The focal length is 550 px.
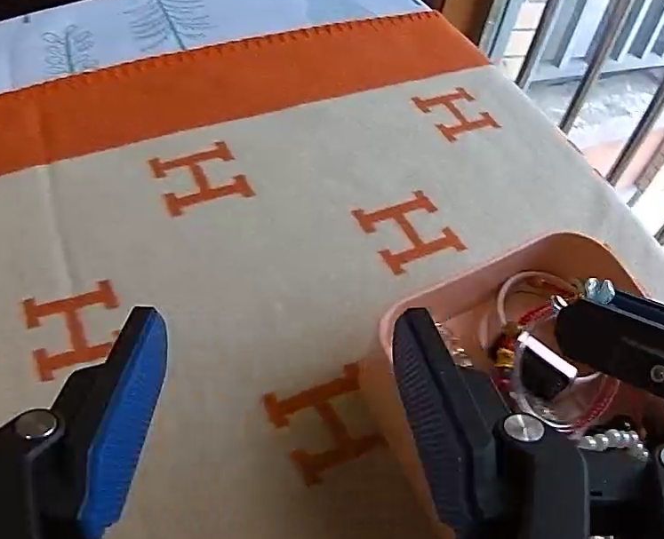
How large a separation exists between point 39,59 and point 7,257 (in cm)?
17.4

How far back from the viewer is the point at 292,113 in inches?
12.81

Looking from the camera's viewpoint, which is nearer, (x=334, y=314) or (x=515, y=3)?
(x=334, y=314)

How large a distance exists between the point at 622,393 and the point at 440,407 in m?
0.19

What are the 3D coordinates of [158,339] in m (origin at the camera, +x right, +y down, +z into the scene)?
(-0.037, 0.016, 0.113)

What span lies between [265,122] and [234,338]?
0.466 ft

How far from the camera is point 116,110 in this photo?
30.6cm

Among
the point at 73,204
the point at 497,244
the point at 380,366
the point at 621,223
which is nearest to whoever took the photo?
the point at 380,366

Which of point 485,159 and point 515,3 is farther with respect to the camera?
point 515,3

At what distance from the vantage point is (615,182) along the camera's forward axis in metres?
0.72

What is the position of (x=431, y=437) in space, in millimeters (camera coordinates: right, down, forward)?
(18, 30, 94)

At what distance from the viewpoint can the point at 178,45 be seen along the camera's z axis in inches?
13.89

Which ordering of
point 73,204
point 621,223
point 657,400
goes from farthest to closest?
1. point 621,223
2. point 73,204
3. point 657,400

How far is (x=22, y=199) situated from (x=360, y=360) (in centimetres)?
19.6

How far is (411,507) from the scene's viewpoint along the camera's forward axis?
21.1 centimetres

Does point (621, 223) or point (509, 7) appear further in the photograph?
point (509, 7)

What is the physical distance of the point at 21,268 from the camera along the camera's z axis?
239 millimetres

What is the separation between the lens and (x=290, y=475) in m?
0.21

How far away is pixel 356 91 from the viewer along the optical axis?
346mm

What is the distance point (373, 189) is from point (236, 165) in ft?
0.26

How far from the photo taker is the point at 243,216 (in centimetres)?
27.8

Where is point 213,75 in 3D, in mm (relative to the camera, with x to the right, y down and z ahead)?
(-77, -126, 336)

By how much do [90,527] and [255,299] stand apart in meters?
0.19
